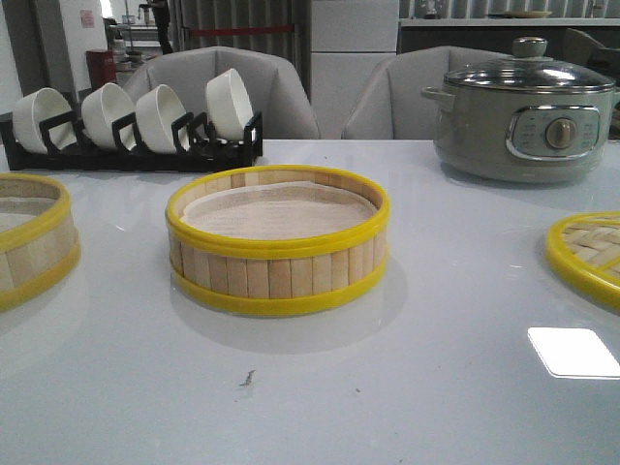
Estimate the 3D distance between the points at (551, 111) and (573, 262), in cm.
26.8
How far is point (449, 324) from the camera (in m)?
0.40
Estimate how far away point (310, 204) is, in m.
0.56
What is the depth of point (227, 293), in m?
0.40
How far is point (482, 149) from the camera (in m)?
0.68
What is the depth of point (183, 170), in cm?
75.9
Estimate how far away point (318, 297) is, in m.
0.40
